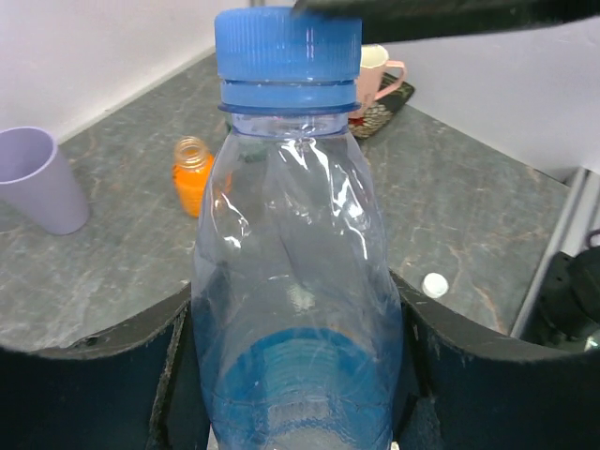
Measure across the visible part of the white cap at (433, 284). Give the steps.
Real size ≈ 3.3 cm
Opposite edges: (425, 276), (443, 294)
Apparent size = √((443 − 425)² + (294 − 276)²) = 25 px
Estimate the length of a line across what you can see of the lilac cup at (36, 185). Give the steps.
Real size ≈ 14.3 cm
Opposite edges: (8, 129), (61, 235)
Apparent size = √((61 − 8)² + (235 − 129)²) = 119 px
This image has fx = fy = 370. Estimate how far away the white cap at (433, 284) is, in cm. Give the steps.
Depth = focal length × real size / apparent size = 370 × 3.3 / 25 = 48.8 cm
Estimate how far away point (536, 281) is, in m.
0.508
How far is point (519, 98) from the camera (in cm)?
62.0
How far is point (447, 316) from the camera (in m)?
0.089
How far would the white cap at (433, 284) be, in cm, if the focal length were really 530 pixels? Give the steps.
Depth = focal length × real size / apparent size = 530 × 3.3 / 25 = 70.0 cm
